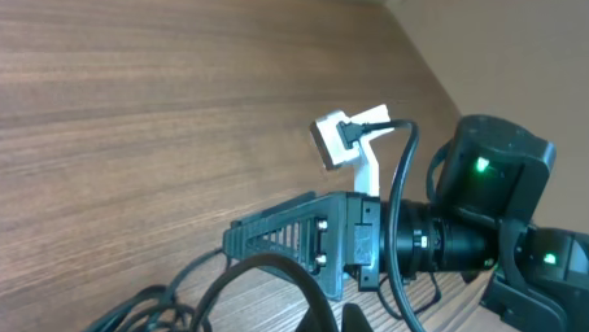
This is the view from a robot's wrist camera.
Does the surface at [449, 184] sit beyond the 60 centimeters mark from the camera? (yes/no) No.
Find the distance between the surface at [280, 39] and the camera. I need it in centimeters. 70.7 centimeters.
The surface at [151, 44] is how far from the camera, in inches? 22.1 inches.
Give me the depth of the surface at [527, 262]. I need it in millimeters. 276 millimeters.
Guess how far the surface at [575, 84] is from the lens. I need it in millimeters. 739 millimeters.
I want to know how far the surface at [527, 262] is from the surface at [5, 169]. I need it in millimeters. 442 millimeters.
